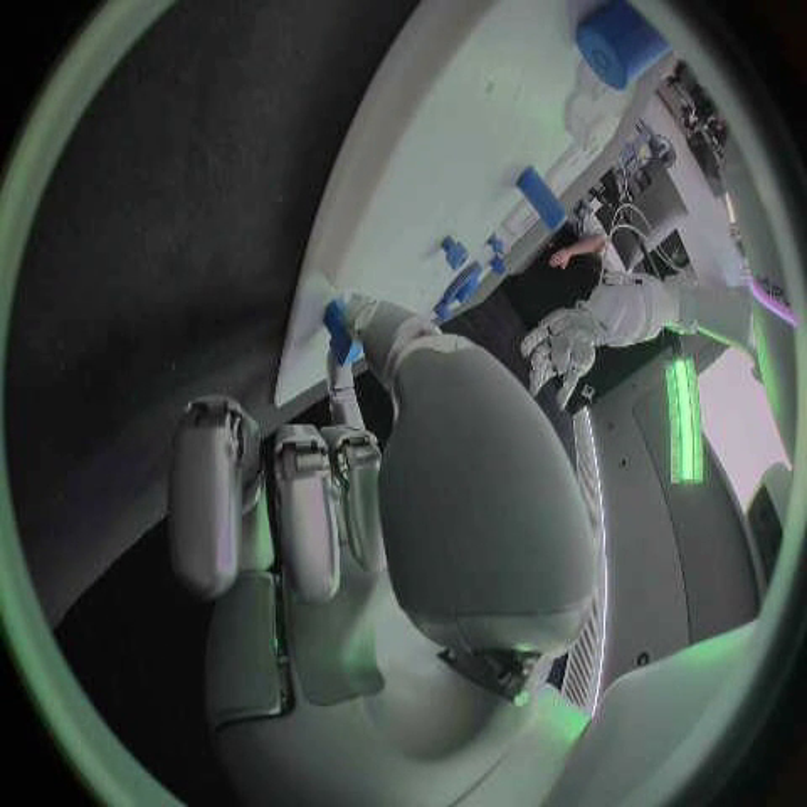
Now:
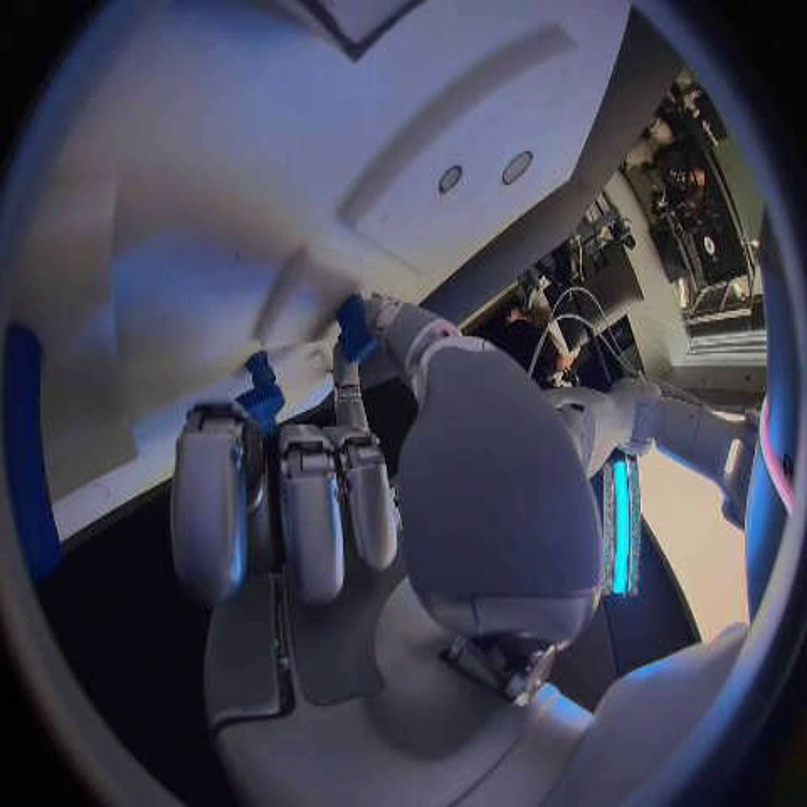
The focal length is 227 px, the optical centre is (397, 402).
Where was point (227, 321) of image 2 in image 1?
[506, 210]
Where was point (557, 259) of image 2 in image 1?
[605, 182]
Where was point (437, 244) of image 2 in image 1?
[559, 186]
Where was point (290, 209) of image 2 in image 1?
[540, 172]
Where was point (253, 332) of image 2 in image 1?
[503, 219]
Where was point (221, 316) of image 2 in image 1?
[508, 207]
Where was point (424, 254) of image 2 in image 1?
[554, 191]
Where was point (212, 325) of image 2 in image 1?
[504, 209]
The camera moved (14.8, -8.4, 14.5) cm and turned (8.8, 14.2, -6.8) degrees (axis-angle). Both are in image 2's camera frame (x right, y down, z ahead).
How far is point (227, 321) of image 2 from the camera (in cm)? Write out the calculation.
In image 1: (506, 210)
Lens distortion: too large to triangulate
Depth ≈ 8.0 cm
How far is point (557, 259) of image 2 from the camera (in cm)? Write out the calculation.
In image 1: (605, 182)
Lens distortion: too large to triangulate
Depth ≈ 58.5 cm
